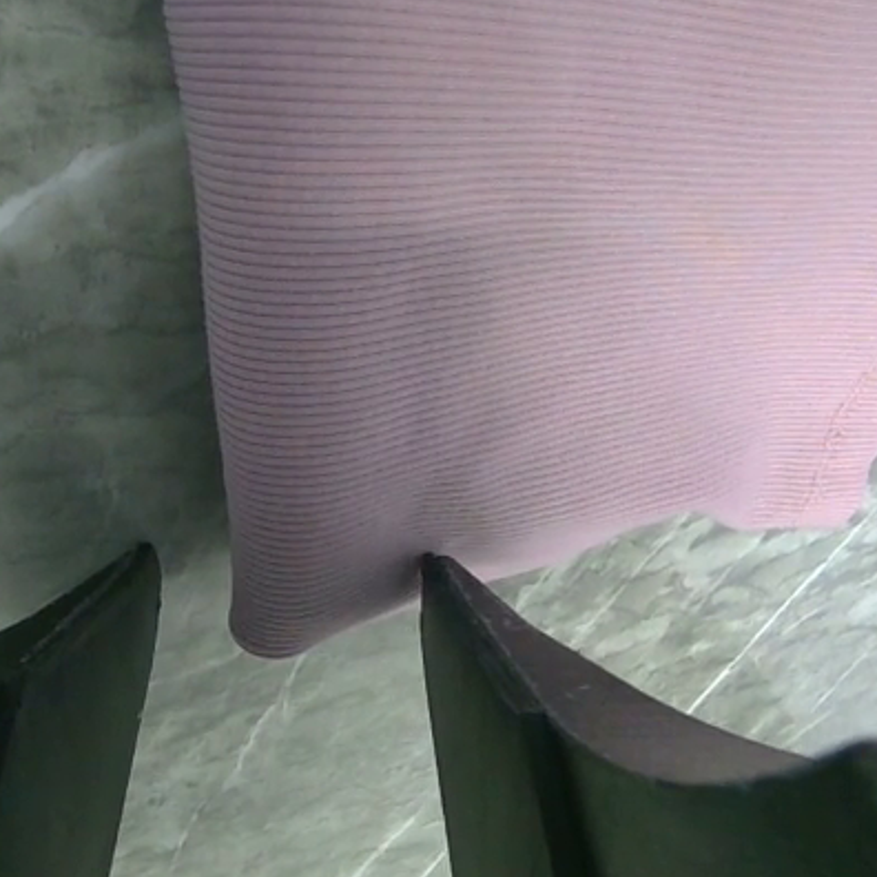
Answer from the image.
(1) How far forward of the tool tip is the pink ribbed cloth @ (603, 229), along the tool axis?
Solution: about 3.5 centimeters
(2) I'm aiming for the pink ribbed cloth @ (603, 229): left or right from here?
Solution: right
